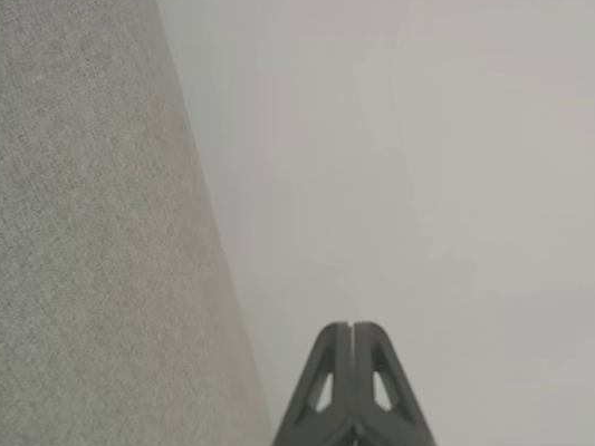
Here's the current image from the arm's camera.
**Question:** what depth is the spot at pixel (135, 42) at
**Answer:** About 0.312 meters

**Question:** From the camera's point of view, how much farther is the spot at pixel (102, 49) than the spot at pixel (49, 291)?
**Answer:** About 0.058 meters

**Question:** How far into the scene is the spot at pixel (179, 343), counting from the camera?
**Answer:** About 0.315 meters

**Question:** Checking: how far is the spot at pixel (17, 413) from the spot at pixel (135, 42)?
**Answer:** About 0.203 meters

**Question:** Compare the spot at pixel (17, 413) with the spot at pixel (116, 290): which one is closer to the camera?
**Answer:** The spot at pixel (17, 413)

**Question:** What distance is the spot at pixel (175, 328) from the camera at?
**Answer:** About 0.314 meters

